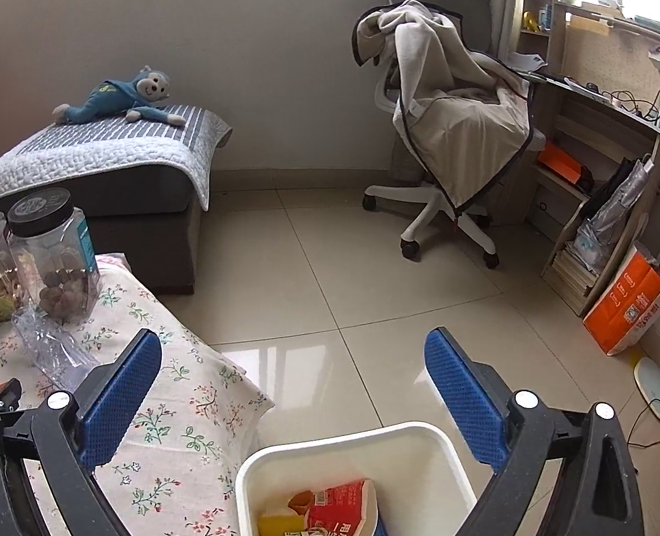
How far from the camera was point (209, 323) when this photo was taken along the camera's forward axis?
706 mm

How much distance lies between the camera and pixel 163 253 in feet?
2.121

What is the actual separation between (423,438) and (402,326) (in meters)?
0.496

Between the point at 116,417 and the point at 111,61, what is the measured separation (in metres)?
1.220

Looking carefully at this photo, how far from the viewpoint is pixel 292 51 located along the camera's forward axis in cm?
97.9

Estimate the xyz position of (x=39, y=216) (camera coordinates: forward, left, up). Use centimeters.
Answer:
(24.8, 31.7, 5.0)

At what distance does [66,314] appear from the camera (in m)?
0.321

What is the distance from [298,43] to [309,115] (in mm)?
290

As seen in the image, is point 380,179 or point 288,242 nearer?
point 288,242

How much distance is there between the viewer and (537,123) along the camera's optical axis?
106.5 cm

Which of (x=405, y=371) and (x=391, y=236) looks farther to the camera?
(x=391, y=236)

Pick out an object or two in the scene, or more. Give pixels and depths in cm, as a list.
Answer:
- draped office chair (453, 125): 71.8 cm
- white bin (421, 446): 31.5 cm
- red carton (342, 515): 35.9 cm
- grey ottoman (110, 177): 49.2 cm

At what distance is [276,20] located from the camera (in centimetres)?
88.3

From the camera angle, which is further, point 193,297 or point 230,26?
point 230,26

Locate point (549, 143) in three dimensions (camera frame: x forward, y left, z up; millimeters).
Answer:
(1120, -991, 515)

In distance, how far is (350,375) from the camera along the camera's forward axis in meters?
0.664

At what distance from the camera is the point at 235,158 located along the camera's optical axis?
1.166 m

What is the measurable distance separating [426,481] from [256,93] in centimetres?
120.1
